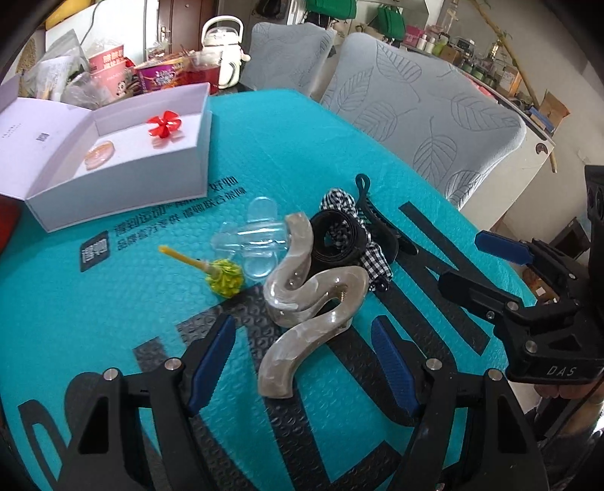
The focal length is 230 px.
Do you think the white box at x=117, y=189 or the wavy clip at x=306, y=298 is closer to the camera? wavy clip
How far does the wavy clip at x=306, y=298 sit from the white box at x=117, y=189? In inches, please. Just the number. 7.8
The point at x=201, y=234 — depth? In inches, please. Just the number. 7.2
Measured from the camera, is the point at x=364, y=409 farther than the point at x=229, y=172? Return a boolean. false
